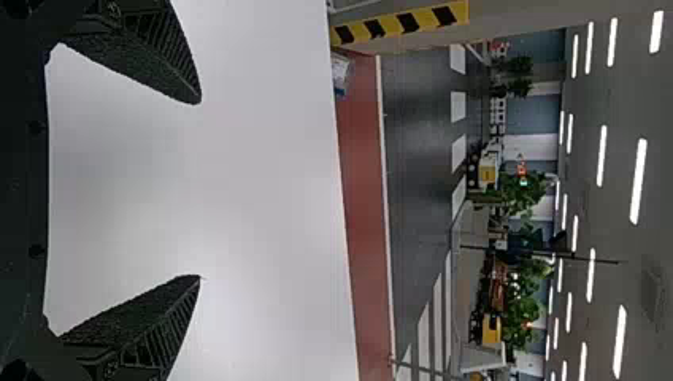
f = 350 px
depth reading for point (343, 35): 2.03 m
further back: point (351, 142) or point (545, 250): point (545, 250)
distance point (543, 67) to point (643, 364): 11.21 m
